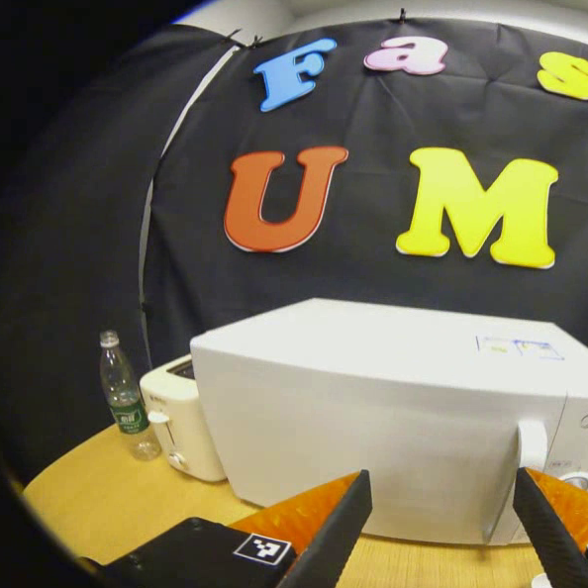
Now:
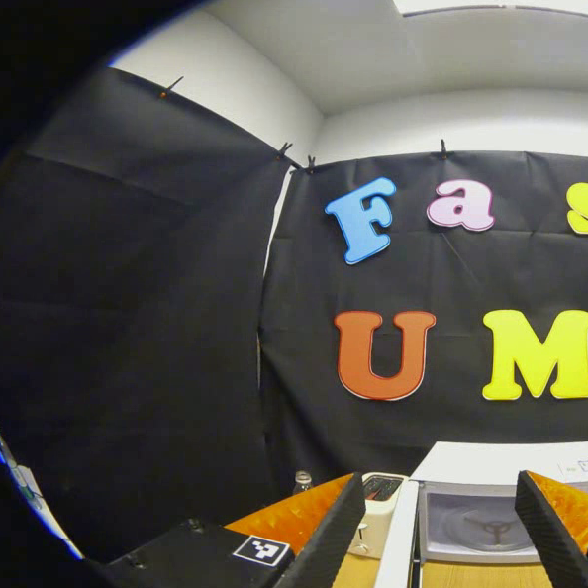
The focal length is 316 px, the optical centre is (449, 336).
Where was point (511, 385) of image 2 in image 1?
[436, 236]
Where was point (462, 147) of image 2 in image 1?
[425, 15]
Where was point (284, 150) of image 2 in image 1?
[231, 35]
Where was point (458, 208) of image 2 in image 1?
[403, 56]
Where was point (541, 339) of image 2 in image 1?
[485, 185]
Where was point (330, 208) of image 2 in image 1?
[259, 68]
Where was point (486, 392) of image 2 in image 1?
[401, 243]
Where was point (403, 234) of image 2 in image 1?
[332, 80]
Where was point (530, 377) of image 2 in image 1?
[463, 229]
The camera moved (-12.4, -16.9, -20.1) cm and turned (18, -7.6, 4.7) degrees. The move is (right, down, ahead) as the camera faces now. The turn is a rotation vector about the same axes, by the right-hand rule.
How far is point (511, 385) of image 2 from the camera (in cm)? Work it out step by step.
Match in image 1: (436, 236)
Lens distortion: too large to triangulate
Estimated depth ≈ 83.8 cm
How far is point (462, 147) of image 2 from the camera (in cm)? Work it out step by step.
Match in image 1: (425, 15)
Lens distortion: too large to triangulate
Estimated depth ≈ 98.8 cm
